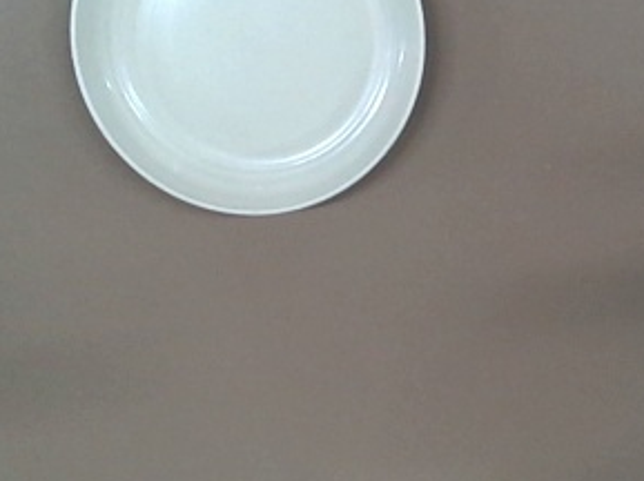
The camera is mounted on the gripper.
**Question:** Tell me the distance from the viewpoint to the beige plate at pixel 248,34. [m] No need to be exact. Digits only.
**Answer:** 0.50

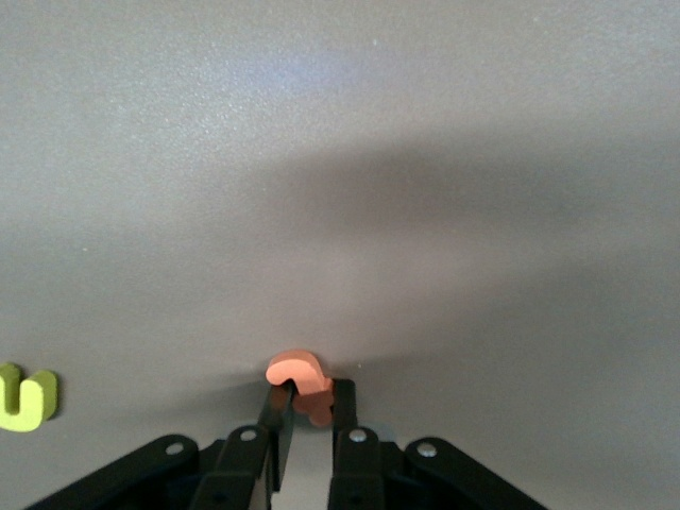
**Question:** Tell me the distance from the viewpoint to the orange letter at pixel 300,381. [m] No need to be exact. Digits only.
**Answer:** 0.15

